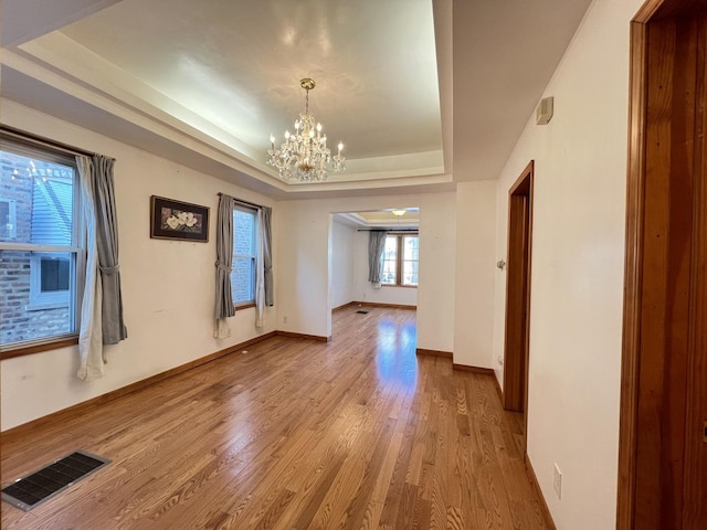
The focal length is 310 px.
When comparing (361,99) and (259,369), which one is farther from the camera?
(259,369)

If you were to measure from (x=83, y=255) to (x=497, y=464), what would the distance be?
355cm

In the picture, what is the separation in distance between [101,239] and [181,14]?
184 centimetres

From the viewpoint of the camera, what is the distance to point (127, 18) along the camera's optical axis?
1.96m

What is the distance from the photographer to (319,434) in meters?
2.39

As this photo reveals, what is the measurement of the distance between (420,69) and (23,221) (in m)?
3.16

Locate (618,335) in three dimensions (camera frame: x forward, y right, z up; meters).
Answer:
(1.07, 0.90, -0.24)

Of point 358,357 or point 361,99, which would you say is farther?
point 358,357

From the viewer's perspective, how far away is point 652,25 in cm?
96

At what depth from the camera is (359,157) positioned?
429 cm

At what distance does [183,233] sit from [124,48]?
5.76 ft

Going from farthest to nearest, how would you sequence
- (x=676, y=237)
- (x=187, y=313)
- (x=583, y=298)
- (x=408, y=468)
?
1. (x=187, y=313)
2. (x=408, y=468)
3. (x=583, y=298)
4. (x=676, y=237)

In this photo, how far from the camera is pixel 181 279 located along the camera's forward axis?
3.48 metres

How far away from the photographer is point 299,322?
511 centimetres

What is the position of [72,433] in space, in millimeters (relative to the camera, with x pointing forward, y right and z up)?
(2320, -2085, -1250)

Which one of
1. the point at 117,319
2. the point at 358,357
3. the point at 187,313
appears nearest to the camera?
the point at 117,319

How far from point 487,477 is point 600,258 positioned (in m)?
1.56

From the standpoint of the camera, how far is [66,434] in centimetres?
230

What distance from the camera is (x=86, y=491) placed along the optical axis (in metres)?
1.79

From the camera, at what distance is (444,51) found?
1.62 meters

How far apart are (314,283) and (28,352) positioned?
3247mm

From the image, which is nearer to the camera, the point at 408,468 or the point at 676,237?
the point at 676,237

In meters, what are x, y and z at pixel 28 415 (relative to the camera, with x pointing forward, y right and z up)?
(2.30, -2.40, -1.11)
